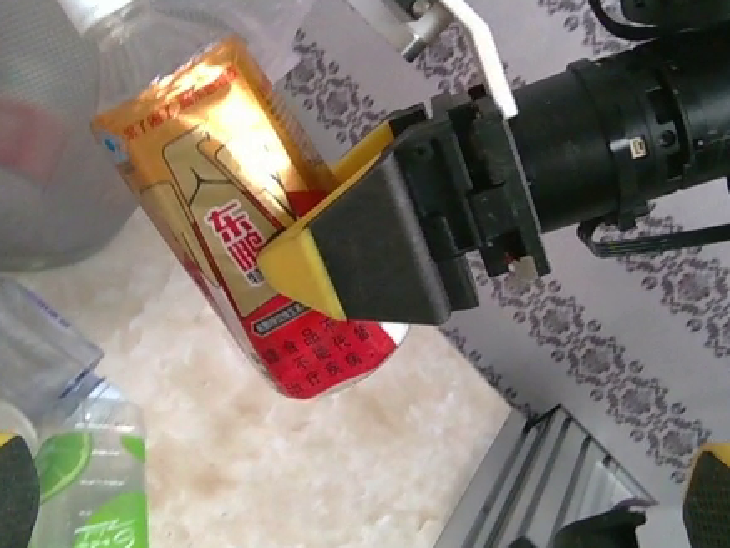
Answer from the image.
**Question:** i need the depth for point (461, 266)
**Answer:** Maybe 22.0 centimetres.

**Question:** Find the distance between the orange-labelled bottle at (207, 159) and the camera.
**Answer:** About 22.6 centimetres.

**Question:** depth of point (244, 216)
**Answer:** I'd say 23.6 centimetres.

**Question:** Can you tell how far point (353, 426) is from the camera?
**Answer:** The depth is 55.5 centimetres.

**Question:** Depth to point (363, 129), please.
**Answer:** Close to 77.3 centimetres.

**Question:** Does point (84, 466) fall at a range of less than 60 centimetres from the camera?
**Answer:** Yes.

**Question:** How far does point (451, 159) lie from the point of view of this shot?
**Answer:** Point (451, 159) sits about 20.8 centimetres away.

